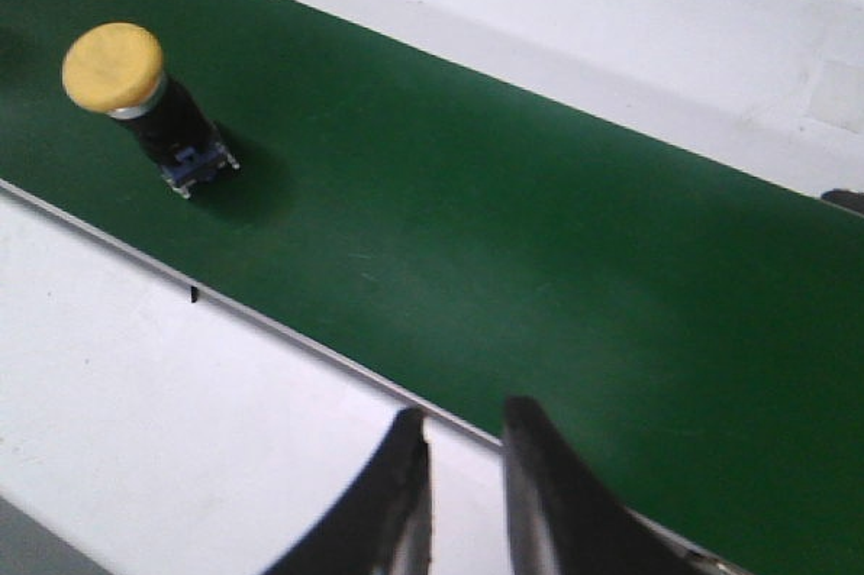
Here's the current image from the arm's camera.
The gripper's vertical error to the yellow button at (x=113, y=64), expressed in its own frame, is 4.7 cm up.
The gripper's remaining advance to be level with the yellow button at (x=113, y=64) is 17.7 cm.
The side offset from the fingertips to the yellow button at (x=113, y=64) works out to 13.3 cm left.
